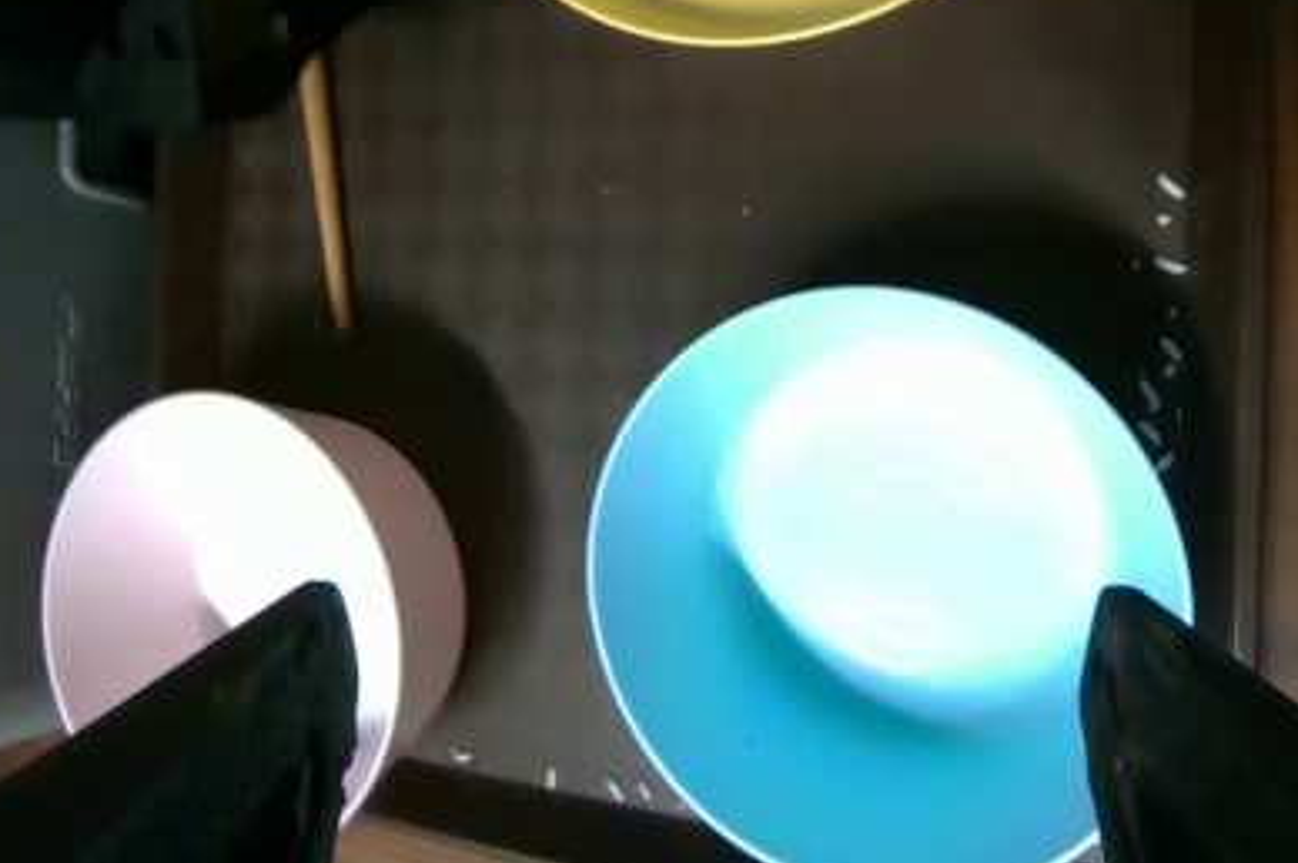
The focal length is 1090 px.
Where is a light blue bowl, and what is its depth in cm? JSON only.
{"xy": [874, 794], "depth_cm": 23.8}
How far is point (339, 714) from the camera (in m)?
0.093
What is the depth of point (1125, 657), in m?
0.086
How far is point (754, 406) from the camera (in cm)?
25.8
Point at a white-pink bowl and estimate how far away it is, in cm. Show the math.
Pixel: (242, 500)
Endpoints: (54, 524), (457, 659)
Apparent size = √((457 − 54)² + (659 − 524)²) = 425 px
Physical size ≈ 11.7 cm
Distance from the camera = focal length × physical size / apparent size = 1090 × 11.7 / 425 = 30.0 cm
